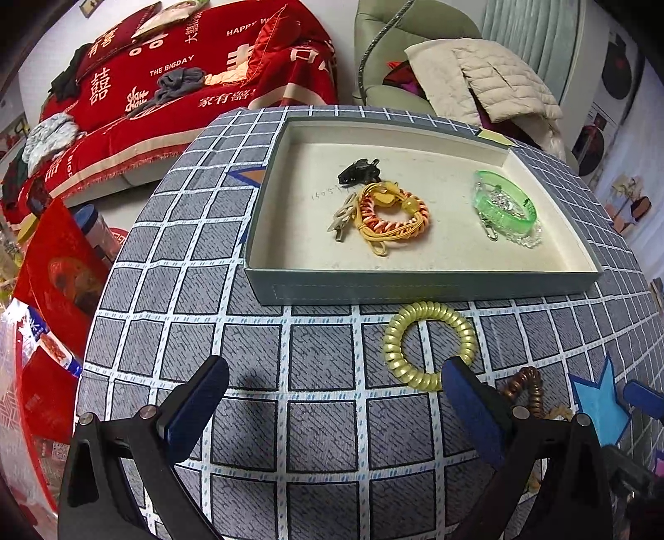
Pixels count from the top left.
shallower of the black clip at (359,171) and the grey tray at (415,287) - the grey tray
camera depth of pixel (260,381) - 5 in
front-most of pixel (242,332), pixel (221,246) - pixel (242,332)
